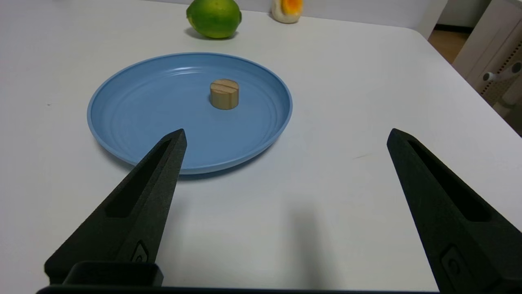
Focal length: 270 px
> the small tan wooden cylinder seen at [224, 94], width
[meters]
approximately 0.031 m
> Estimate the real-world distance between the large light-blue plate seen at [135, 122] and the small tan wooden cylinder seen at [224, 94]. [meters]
approximately 0.094 m
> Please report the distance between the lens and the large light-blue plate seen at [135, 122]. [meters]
approximately 0.267 m
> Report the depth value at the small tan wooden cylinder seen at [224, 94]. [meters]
approximately 0.281 m
